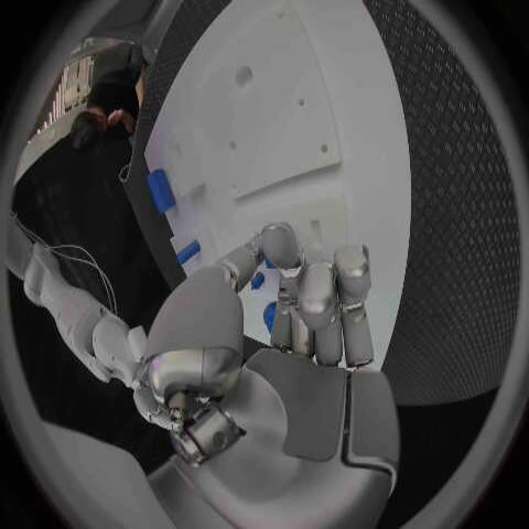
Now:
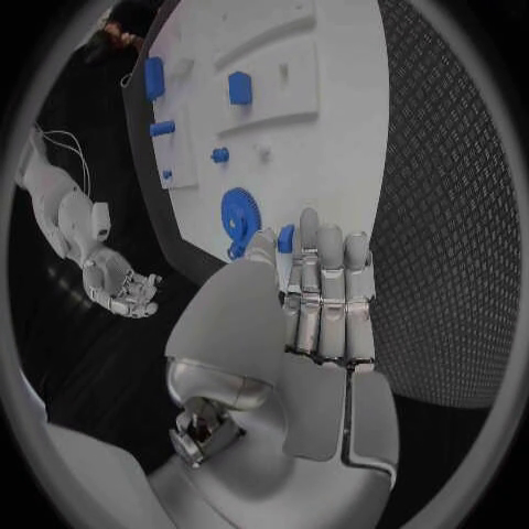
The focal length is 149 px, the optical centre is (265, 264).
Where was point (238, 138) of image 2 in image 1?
[273, 267]
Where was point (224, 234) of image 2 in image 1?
[266, 328]
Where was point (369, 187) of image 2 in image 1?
[391, 302]
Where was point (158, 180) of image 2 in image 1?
[182, 274]
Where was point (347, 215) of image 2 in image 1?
[374, 319]
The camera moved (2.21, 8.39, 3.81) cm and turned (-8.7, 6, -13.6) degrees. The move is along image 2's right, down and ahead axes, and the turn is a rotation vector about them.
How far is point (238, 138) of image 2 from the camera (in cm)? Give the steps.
Match in image 1: (273, 267)
Lens distortion: too large to triangulate
Estimated depth ~ 13.5 cm
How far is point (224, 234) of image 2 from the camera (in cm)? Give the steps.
Match in image 1: (266, 328)
Lens distortion: too large to triangulate
Estimated depth ~ 22.4 cm
